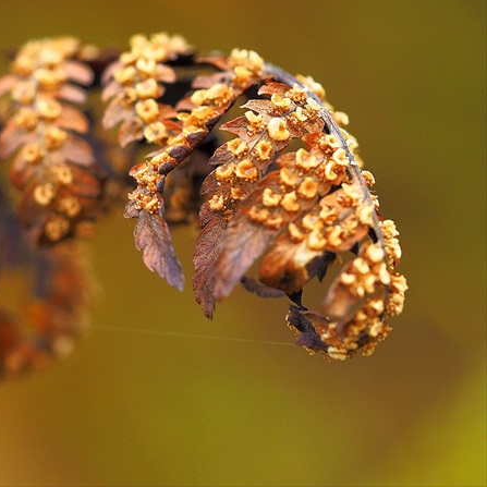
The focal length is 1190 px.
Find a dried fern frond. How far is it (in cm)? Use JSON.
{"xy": [272, 205], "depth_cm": 12.7}
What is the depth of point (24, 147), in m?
0.15
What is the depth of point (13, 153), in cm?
15.4
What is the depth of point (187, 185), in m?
0.15
